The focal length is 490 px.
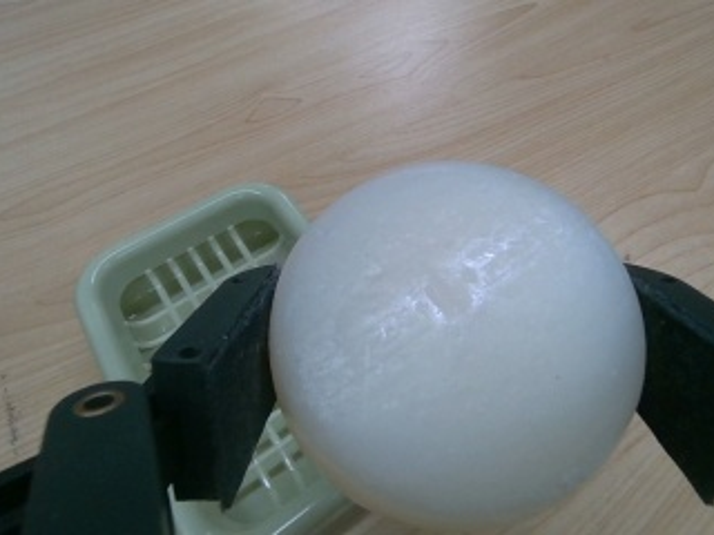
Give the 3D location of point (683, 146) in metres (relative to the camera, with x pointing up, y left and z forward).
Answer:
(0.064, -0.171, 0.239)

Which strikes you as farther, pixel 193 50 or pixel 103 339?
pixel 193 50

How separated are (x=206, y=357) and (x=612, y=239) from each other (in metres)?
0.201

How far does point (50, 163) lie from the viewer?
0.252 metres

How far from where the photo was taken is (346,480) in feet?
0.231

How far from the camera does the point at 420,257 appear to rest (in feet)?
0.242

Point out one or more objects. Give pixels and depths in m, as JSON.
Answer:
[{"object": "pale green slotted tray", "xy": [172, 277], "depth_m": 0.197}]

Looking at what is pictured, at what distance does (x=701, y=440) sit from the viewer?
0.226ft

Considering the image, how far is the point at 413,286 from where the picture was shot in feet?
0.237

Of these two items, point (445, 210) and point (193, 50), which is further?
point (193, 50)

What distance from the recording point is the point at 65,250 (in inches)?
8.88

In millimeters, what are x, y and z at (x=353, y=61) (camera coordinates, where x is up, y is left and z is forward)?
(121, 1, 283)

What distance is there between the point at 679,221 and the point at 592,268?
0.605 feet

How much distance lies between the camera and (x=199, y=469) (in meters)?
0.070

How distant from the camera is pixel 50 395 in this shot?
19.3cm

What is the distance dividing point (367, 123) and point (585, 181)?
0.116 meters

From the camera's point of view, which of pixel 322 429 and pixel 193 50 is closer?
pixel 322 429

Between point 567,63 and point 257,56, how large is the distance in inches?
7.18
